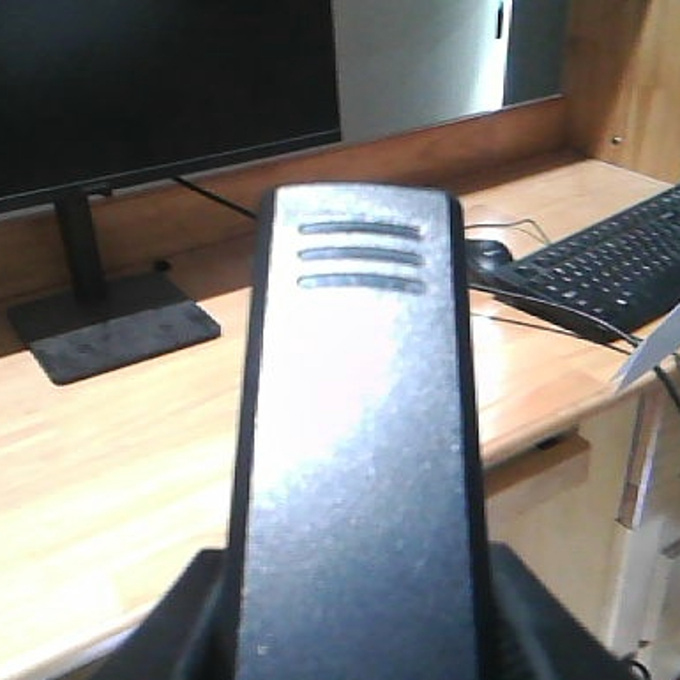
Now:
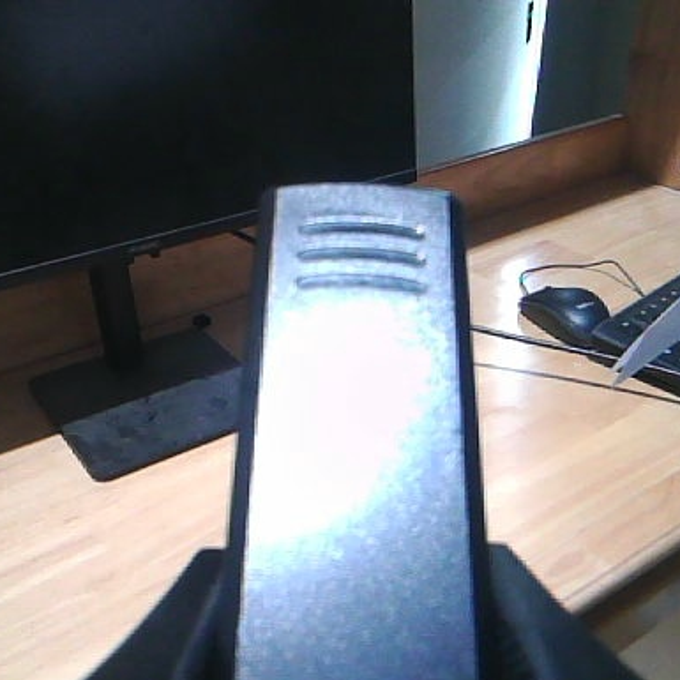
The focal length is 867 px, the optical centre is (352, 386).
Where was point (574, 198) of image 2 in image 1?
[514, 170]
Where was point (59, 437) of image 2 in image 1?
[28, 352]
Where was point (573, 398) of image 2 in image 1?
hidden
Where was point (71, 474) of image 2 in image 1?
[35, 379]
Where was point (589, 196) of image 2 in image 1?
[527, 168]
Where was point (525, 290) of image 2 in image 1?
hidden
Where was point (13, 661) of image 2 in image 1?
out of view
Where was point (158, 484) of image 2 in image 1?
[106, 388]
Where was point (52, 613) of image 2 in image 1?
[8, 476]
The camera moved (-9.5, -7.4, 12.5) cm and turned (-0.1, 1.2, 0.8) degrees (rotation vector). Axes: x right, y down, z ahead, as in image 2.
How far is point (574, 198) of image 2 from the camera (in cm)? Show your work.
Match in image 1: (514, 170)
Lens distortion: small
Without the rotation = (514, 170) rotated by (0.1, -1.2, -0.8) degrees = (492, 167)
Parallax in x = 492 - 574 = -82 px
Pixels from centre = 492 - 352 = 140 px
Depth = (focal length × move right - pixels from centre × move ahead) / parallax = (867 × (-9.5) - 140 × 12.5) / (-82) = (-8236.5 - 1750) / (-82) = -9986.5 / (-82) = 121.8 cm
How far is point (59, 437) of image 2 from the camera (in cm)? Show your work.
Match in image 1: (28, 352)
Lens distortion: small
Without the rotation = (28, 352) rotated by (0.1, -1.2, -0.8) degrees = (7, 355)
Parallax in y = 355 - 437 = -82 px
Pixels from centre = 355 - 386 = -31 px
Depth = (focal length × move down - pixels from centre × move ahead) / parallax = (867 × (-7.4) - (-31) × 12.5) / (-82) = (-6415.8 - (-387.5)) / (-82) = -6028.3 / (-82) = 73.5 cm
